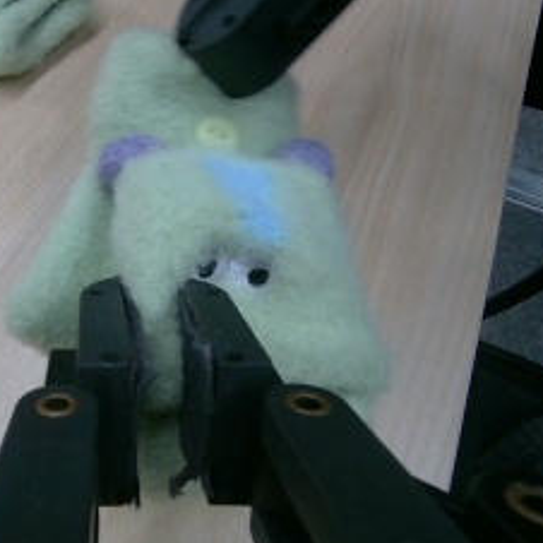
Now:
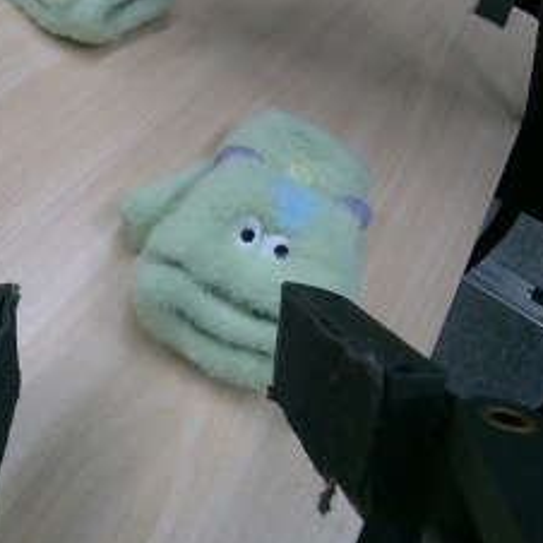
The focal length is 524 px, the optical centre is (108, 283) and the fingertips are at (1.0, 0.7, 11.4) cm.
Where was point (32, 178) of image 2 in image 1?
out of view
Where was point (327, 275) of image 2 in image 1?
[330, 300]
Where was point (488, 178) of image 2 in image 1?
[504, 124]
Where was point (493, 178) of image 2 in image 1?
[511, 124]
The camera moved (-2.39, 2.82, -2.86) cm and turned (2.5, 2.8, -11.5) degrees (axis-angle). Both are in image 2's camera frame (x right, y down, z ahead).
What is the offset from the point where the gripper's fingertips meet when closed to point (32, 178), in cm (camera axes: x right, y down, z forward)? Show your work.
Match in image 1: out of view, so can't triangulate
Depth by eye ~ 19.3 cm
Right of the camera = (x - centre x) * depth / focal length = (32 - 108) * 19.3 / 524 = -2.8 cm
Down from the camera = (y - centre y) * depth / focal length = (178 - 283) * 19.3 / 524 = -3.9 cm
Offset = (right, down, depth) - fingertips = (-2.8, -3.9, 19.3) - (1.0, 0.7, 11.4) = (-3.8, -4.6, 7.9) cm
Between the fingers? no
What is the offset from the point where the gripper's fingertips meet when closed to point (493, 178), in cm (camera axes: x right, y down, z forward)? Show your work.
Match in image 1: (511, 124)
Lens distortion: small
Without the rotation = (511, 124) rotated by (-2.5, -2.8, 11.5) degrees = (489, 231)
Disparity in y = 231 - 178 = 53 px
Pixels from centre = 231 - 283 = -52 px
Depth = (focal length * move down - pixels from centre * move ahead) / disparity = (524 * 2.82 - (-52) * (-2.86)) / 53 = (1477.68 - 148.72) / 53 = 1328.96 / 53 = 25.1 cm
Right of the camera ~ 18.7 cm
Down from the camera ~ -5.1 cm
Offset = (right, down, depth) - fingertips = (18.7, -5.1, 25.1) - (1.0, 0.7, 11.4) = (17.7, -5.8, 13.7) cm
Between the fingers? no
